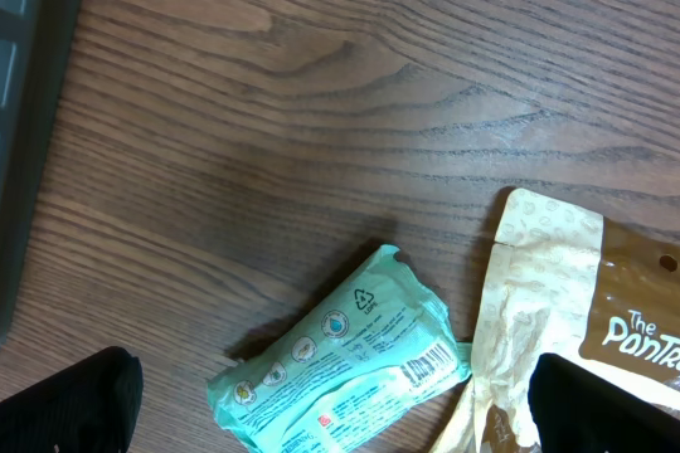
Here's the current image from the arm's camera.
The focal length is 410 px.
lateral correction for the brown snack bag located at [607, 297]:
Right.
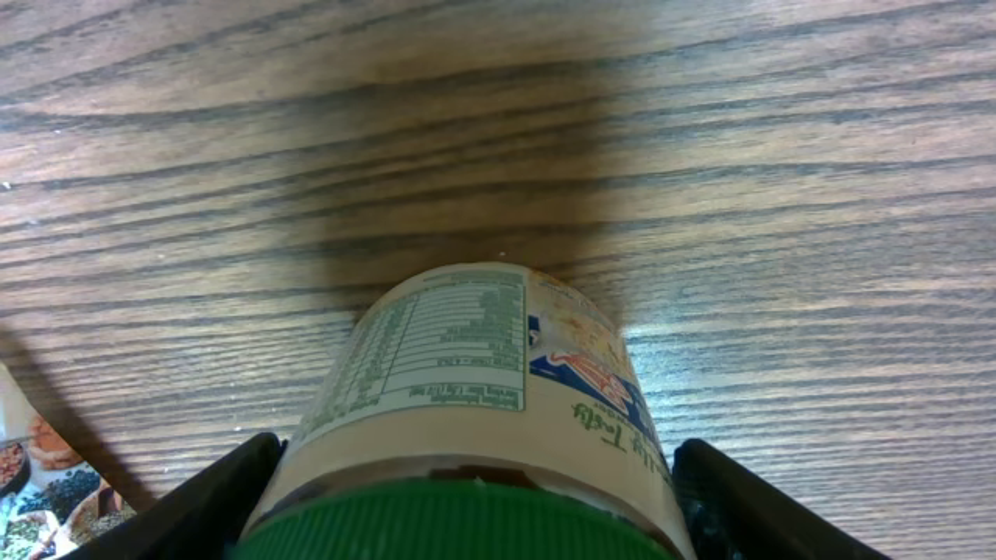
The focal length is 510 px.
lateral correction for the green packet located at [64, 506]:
Left.
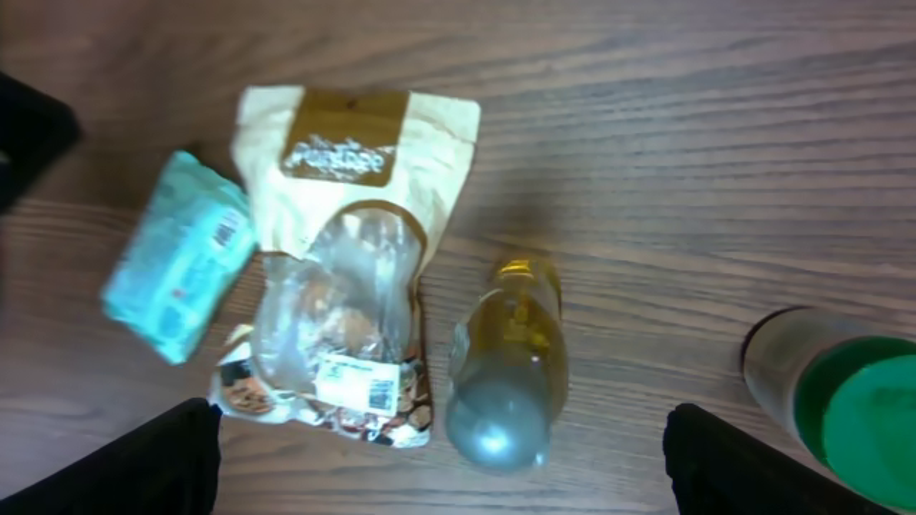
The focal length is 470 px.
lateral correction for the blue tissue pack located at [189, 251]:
Left.
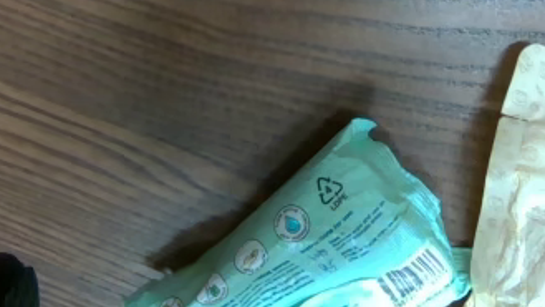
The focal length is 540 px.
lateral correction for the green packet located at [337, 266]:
Right.
